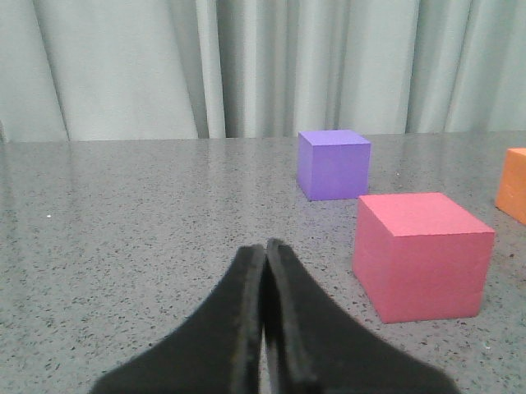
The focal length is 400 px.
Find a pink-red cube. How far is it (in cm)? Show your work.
Pixel: (422, 249)
Edge pixels: (353, 257), (490, 257)
Size in pixels = 490 - 353 = 137 px
True size: about 8.5 cm
Distance = focal length * true size / size in pixels = 400 * 8.5 / 137 = 24.8 cm
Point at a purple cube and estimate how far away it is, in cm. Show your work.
Pixel: (333, 156)
Edge pixels: (297, 164), (368, 164)
Size in pixels = 368 - 297 = 71 px
True size: about 7.7 cm
Distance = focal length * true size / size in pixels = 400 * 7.7 / 71 = 43.4 cm
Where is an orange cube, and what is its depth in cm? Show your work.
Pixel: (510, 200)
Edge pixels: (510, 148), (510, 215)
Size in pixels = 215 - 148 = 67 px
True size: about 6.3 cm
Distance = focal length * true size / size in pixels = 400 * 6.3 / 67 = 37.6 cm
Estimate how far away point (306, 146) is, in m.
0.424
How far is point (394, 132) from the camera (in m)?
0.694
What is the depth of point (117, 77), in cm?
59.7
